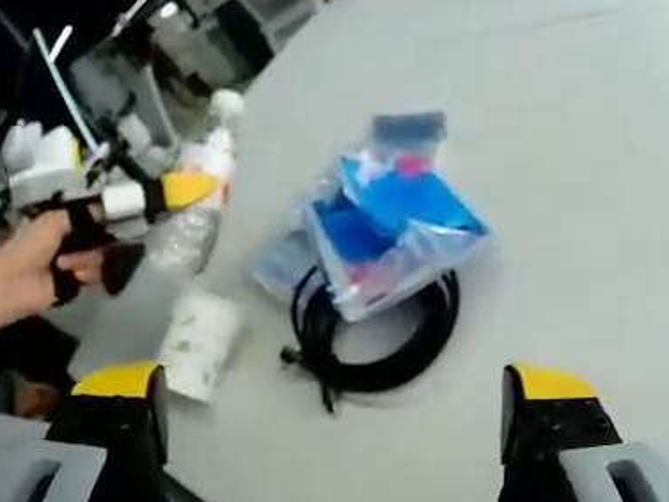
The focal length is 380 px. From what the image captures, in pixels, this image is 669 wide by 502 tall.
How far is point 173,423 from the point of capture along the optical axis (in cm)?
28.9

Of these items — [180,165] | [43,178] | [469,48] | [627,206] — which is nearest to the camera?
[627,206]

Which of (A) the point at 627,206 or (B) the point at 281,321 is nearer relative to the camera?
(A) the point at 627,206

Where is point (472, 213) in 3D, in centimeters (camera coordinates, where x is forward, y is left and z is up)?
(24.2, -9.4, 2.3)

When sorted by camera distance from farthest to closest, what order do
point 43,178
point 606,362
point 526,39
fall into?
point 526,39 → point 43,178 → point 606,362

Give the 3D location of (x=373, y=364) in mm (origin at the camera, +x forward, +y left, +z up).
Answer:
(220, -24, -69)

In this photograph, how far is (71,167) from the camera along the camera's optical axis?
238 millimetres

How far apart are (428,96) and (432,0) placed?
1.184ft

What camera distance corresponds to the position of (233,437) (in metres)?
0.253

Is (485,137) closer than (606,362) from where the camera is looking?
No

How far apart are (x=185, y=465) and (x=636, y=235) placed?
365mm

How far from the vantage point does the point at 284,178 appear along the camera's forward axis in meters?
0.440

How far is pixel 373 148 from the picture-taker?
364mm

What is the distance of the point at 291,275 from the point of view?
0.302m

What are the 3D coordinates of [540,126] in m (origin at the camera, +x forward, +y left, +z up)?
(0.275, -0.178, 0.101)

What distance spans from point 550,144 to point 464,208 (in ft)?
0.334

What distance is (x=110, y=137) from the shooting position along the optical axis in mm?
635

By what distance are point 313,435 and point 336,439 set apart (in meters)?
0.017

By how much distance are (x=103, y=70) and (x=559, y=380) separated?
523.7 cm

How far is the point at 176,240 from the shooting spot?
11.36 inches

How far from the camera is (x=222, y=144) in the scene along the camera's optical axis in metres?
0.308

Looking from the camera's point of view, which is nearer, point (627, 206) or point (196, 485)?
point (627, 206)

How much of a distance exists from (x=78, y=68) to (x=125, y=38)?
736mm
